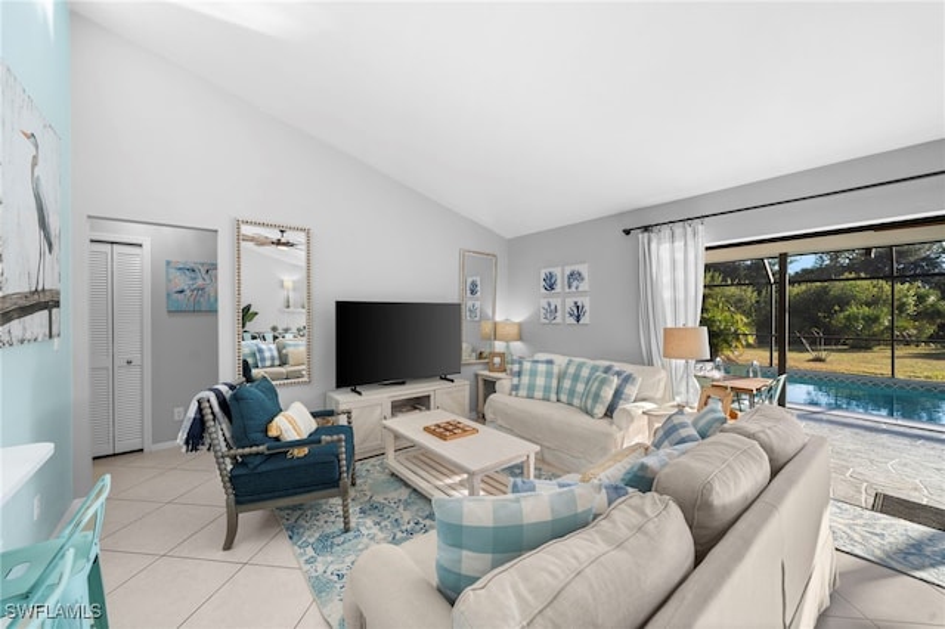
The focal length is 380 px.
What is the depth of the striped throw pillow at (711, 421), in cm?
178.9
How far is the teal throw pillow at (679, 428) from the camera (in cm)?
171.9
